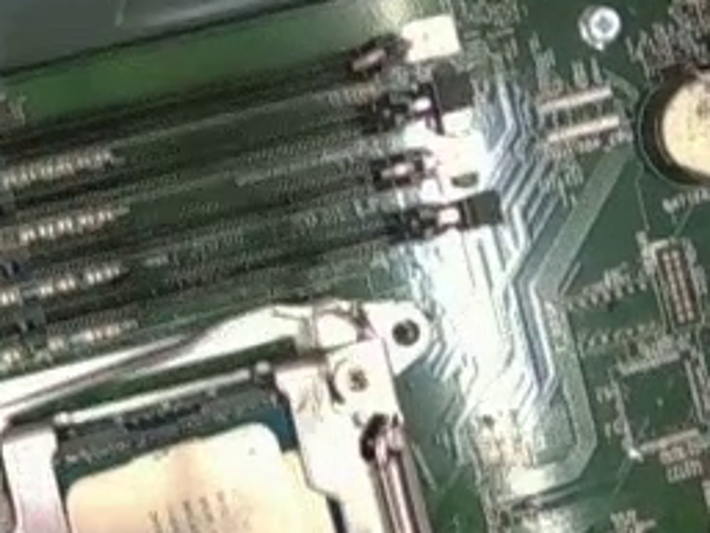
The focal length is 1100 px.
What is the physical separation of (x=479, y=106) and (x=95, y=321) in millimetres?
83

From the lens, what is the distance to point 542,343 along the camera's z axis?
217 mm

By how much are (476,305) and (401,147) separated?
0.034 m

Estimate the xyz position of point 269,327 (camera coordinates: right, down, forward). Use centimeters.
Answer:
(-1.6, 1.1, 19.9)

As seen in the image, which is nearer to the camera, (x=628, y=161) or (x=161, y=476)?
(x=161, y=476)

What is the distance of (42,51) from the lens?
184 millimetres

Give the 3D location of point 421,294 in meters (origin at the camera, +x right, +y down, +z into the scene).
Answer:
(0.012, 0.005, 0.210)

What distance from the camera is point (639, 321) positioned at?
22.3 cm

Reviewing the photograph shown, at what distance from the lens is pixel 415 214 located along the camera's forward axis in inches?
8.01

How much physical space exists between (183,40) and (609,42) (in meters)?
0.083

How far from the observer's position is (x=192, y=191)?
19.6 centimetres

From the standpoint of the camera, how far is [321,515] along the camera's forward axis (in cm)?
19.8

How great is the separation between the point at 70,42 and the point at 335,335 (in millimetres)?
71

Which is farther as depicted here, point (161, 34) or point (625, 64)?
point (625, 64)

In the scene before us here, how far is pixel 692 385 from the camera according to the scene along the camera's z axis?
0.226 m

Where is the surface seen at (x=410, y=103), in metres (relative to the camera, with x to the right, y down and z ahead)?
(0.009, -0.029, 0.198)

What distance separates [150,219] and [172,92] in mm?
23

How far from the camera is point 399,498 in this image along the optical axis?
0.666ft

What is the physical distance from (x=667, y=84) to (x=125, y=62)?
10.4 centimetres

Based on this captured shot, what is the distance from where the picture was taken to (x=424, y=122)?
200mm
